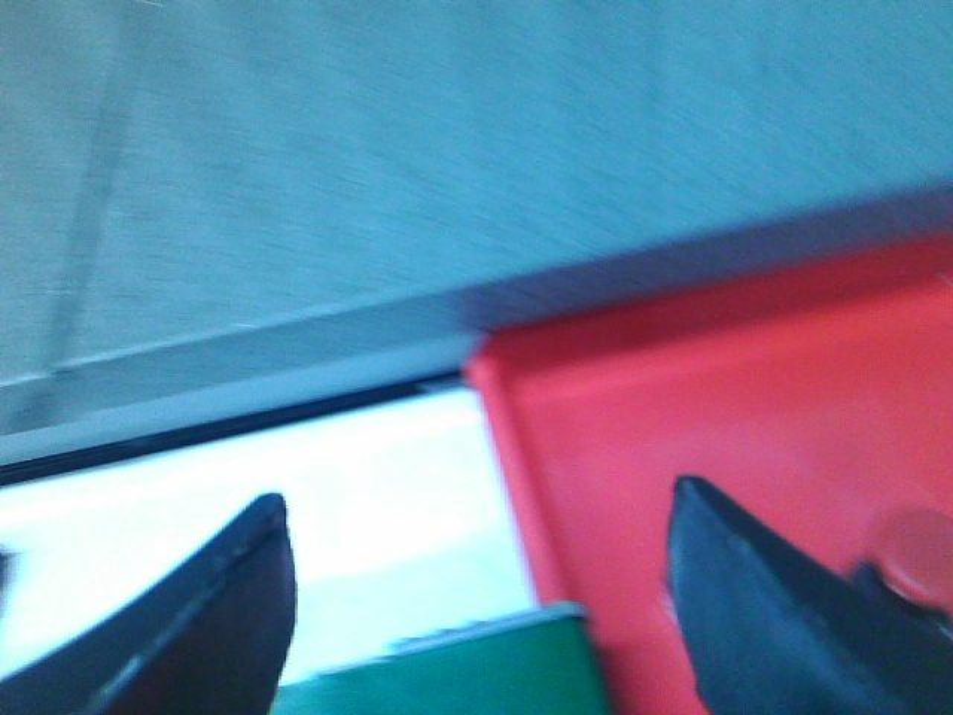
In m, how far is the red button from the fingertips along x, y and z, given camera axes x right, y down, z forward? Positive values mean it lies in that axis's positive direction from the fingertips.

(0.164, 0.049, 0.164)

